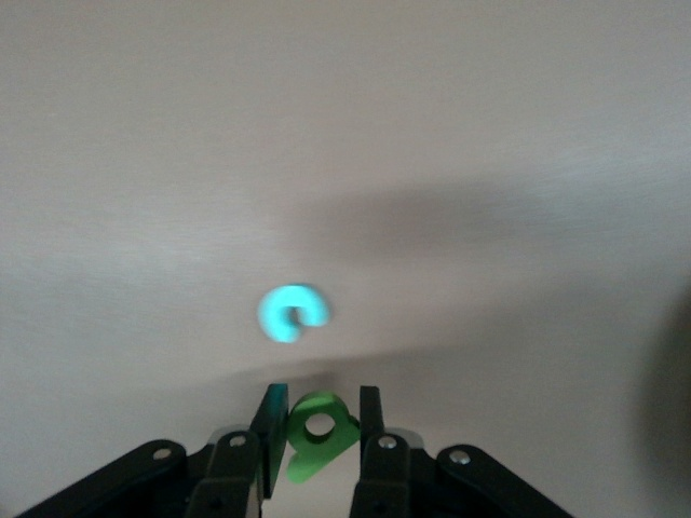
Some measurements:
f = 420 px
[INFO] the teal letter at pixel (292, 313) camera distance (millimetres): 179
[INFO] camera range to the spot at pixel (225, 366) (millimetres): 181
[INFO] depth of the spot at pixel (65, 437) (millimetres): 183
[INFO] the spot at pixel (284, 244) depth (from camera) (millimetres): 178
